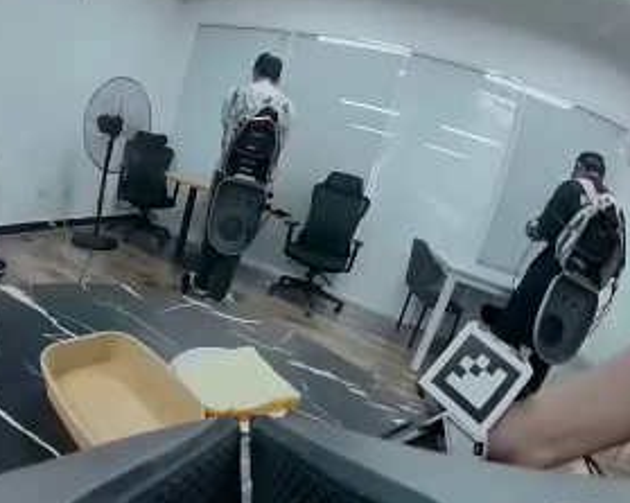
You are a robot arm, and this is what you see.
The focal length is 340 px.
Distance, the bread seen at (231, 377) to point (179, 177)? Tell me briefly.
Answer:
~2.48 m
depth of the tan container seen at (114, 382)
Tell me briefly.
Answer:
Roughly 0.33 m from the viewpoint.
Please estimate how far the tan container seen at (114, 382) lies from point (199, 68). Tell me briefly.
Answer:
3.63 m
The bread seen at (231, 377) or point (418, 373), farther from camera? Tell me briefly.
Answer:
It would be point (418, 373).
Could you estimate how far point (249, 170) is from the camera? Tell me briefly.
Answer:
Point (249, 170) sits about 1.99 m away.
